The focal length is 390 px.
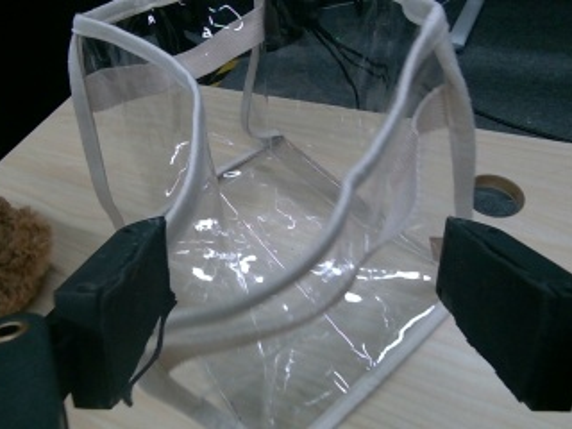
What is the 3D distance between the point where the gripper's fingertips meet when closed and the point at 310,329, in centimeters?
20.1

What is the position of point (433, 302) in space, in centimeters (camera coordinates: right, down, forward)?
(11.1, 6.7, 29.9)

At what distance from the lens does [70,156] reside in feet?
1.495

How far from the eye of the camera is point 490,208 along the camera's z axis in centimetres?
34.8

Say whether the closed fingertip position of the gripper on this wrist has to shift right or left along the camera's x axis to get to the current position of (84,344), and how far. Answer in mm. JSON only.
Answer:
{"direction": "left", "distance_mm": 38}

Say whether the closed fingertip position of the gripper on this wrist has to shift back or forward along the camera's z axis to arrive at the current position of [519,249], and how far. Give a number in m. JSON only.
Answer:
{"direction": "back", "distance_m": 0.032}

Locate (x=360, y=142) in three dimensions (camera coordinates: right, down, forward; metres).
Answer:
(0.077, -0.076, 0.412)

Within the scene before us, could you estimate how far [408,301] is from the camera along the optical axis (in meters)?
0.302

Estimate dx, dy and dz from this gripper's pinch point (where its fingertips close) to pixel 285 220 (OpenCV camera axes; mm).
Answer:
(-5, -1, 250)

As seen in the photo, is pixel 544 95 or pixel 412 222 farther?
pixel 544 95

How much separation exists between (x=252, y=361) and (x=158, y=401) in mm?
74

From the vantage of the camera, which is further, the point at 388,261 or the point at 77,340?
the point at 388,261

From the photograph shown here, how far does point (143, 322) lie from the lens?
0.079 m

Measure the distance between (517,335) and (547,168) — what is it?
0.355 meters

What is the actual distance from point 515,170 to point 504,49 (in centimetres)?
143.7

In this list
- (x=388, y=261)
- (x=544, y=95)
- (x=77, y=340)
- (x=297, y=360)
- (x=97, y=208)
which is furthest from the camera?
(x=544, y=95)

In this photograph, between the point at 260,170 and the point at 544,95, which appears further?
the point at 544,95

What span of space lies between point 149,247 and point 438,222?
12.06 inches

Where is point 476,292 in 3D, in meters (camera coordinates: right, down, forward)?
(0.040, 0.017, 0.084)

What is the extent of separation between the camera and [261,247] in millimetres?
347

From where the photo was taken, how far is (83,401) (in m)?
0.067

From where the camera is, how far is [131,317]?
7.3 cm

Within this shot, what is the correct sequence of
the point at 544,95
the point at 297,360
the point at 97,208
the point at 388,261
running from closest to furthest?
the point at 297,360 < the point at 388,261 < the point at 97,208 < the point at 544,95

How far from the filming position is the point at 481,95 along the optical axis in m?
1.373

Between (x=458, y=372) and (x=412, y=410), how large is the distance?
42 mm

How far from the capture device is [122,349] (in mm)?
70

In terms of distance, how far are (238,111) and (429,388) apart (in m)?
0.352
